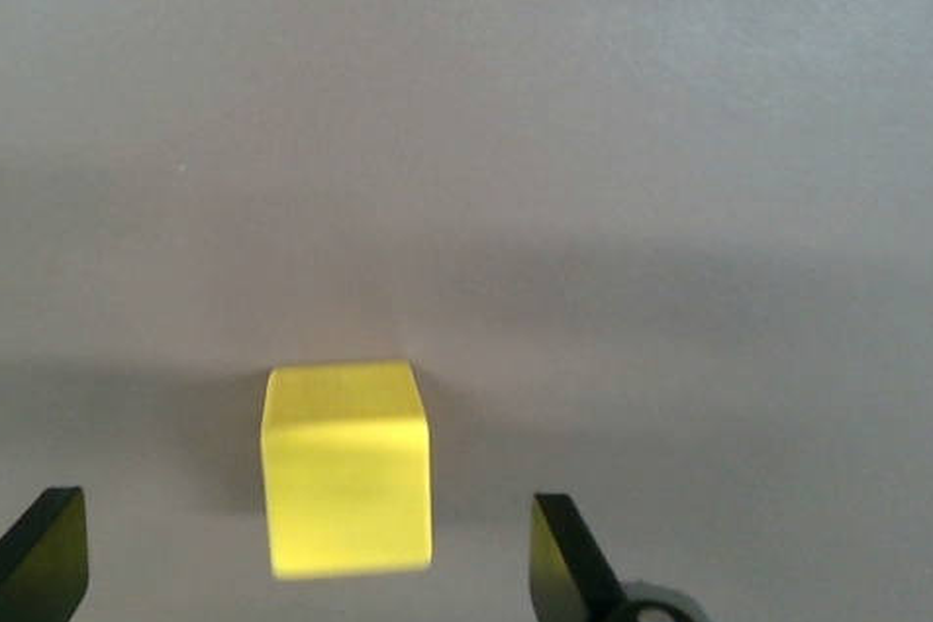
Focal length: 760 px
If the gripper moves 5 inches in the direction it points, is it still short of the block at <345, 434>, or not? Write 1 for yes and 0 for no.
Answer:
0
